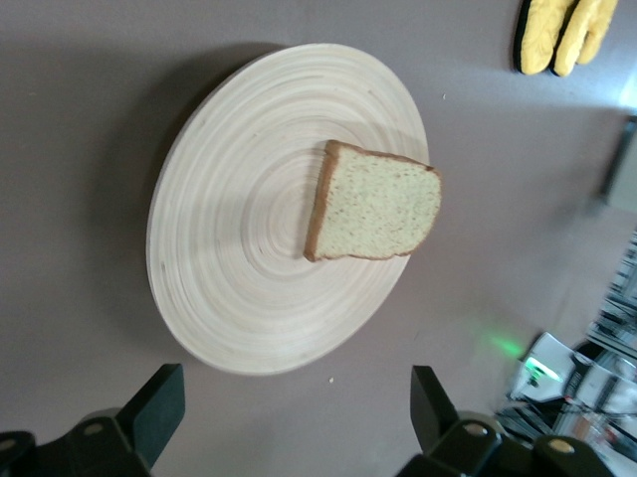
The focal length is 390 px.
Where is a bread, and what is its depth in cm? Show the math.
Position in the image: (376, 203)
Edges: (365, 258), (387, 153)
Apparent span = sqrt((387 - 365)**2 + (258 - 153)**2) = 107 px
Actual span ~ 11.0 cm
Depth = focal length * actual span / apparent span = 390 * 11.0 / 107 = 40.1 cm
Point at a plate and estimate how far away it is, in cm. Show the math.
Position in the image: (242, 300)
Edges: (250, 373), (319, 44)
Apparent span = sqrt((319 - 250)**2 + (373 - 44)**2) = 336 px
Actual span ~ 29.5 cm
Depth = focal length * actual span / apparent span = 390 * 29.5 / 336 = 34.2 cm
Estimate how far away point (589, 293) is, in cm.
136.3
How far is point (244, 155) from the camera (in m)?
0.298
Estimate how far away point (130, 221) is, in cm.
28.5
